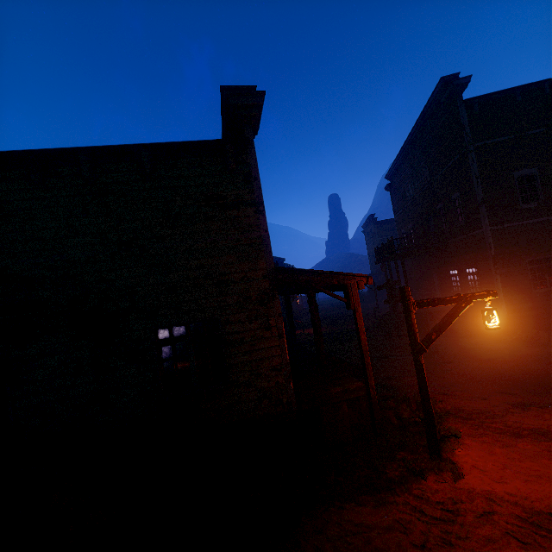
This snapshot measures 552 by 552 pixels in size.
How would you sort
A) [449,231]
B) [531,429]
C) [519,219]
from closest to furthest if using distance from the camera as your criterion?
1. [531,429]
2. [519,219]
3. [449,231]

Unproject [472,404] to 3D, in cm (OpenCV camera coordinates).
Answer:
(512, 334, 721)

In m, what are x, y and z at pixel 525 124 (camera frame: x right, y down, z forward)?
(11.42, -6.92, 12.62)

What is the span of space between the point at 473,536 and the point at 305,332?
18909 millimetres

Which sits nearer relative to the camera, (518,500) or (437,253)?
(518,500)

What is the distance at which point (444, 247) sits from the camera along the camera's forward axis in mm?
16719

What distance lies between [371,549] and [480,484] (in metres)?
2.26

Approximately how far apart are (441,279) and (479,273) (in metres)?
4.78

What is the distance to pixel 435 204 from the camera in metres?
17.5

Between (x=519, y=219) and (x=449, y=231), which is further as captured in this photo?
(x=449, y=231)

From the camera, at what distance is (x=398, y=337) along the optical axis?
615 inches

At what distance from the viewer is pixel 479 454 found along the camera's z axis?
529 centimetres

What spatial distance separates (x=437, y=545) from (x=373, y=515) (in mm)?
926

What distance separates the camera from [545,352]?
994cm

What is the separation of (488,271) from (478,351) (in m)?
4.26

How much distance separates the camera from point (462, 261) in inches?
605

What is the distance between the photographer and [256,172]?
251 inches

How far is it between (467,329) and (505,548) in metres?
13.1

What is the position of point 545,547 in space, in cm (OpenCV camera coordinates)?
(338, 341, 346)

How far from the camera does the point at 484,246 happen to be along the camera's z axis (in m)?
13.1

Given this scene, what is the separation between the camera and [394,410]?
22.7 feet

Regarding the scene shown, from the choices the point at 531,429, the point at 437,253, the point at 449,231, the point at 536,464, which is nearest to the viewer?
the point at 536,464

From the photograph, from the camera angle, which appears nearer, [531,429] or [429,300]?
[429,300]
